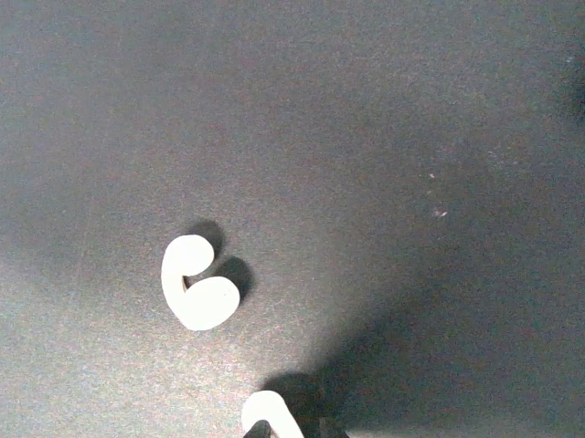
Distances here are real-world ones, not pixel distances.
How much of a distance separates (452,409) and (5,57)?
0.610 ft

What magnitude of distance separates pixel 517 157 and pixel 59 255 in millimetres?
146

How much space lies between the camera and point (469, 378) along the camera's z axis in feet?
0.336

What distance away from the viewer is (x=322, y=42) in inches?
4.27

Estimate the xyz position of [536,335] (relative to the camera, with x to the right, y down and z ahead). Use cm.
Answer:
(6.0, 2.9, 9.8)

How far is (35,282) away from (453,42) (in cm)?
15.7

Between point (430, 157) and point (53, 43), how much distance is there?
5.14 inches

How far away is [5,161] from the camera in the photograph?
143mm

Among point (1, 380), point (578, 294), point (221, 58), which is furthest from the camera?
point (1, 380)

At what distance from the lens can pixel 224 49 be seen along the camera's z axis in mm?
117

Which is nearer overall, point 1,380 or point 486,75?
point 486,75

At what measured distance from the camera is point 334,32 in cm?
10.7

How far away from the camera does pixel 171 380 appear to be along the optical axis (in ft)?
0.419

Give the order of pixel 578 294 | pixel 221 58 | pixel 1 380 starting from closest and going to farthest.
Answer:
pixel 578 294, pixel 221 58, pixel 1 380

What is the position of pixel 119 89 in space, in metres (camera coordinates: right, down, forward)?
(-0.057, -0.042, 0.128)

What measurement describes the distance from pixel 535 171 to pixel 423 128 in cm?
2.8

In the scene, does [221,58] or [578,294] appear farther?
[221,58]

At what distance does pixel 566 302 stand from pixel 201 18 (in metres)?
0.125

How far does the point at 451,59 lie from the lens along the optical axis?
100 millimetres

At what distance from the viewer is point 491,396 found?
10.1cm

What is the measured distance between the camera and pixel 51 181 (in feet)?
0.450

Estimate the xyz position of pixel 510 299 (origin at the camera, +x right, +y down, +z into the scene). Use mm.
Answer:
(54, 20, 99)

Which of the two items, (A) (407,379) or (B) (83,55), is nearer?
(A) (407,379)
